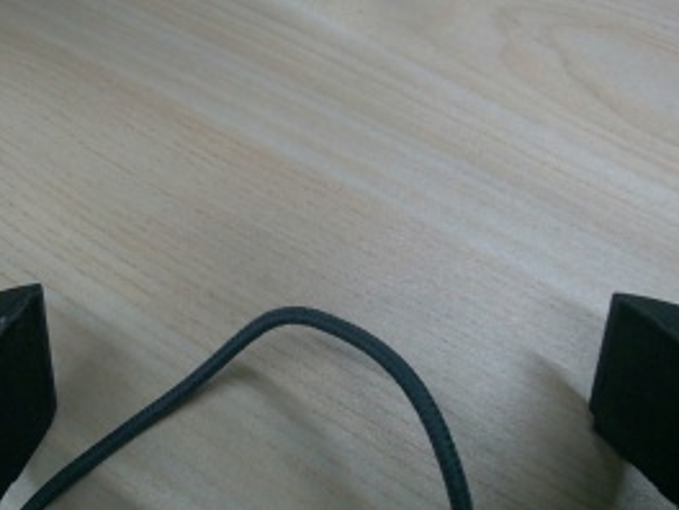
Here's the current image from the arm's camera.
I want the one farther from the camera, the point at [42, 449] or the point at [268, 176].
The point at [268, 176]
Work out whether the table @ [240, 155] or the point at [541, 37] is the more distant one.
The point at [541, 37]
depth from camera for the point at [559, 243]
12.2 centimeters
